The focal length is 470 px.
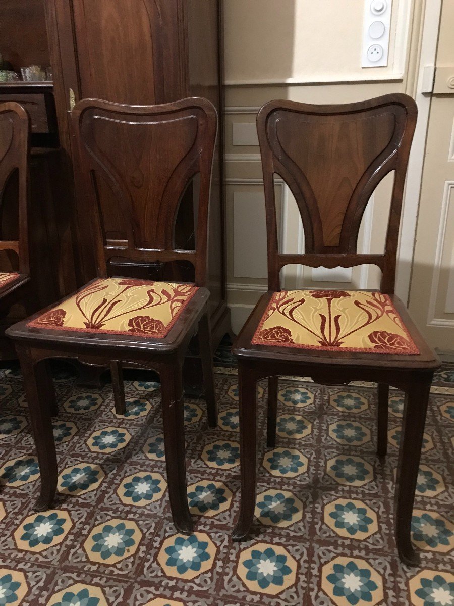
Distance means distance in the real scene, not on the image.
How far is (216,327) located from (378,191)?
876mm

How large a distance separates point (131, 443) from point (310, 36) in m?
1.64

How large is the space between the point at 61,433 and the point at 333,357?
41.9 inches

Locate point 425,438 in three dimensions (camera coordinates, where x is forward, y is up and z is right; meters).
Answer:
(1.58, -0.45, 0.66)

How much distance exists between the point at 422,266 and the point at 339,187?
858 millimetres

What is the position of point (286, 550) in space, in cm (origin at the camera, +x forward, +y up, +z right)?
(116, -60, 15)

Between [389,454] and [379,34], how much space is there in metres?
1.50

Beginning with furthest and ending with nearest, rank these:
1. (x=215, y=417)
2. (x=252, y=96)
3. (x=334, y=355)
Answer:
1. (x=252, y=96)
2. (x=215, y=417)
3. (x=334, y=355)

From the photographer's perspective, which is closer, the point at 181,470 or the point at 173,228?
the point at 181,470

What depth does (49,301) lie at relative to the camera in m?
1.90

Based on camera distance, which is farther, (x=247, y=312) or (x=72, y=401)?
(x=247, y=312)

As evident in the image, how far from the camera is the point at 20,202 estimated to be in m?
1.51

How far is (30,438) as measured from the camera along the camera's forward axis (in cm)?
162

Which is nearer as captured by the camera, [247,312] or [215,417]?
[215,417]

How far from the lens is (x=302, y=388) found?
188 centimetres

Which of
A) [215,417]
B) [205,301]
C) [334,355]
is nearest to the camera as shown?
[334,355]

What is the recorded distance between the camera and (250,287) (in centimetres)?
222

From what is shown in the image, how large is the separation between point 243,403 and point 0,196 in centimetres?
110

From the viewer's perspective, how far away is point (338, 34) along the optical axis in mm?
1798

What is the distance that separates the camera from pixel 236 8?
1.86 metres

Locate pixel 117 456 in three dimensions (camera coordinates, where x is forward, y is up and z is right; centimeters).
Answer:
(151, -49, -35)

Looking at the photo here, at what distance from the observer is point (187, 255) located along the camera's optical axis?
4.57ft

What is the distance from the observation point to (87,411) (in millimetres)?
1756
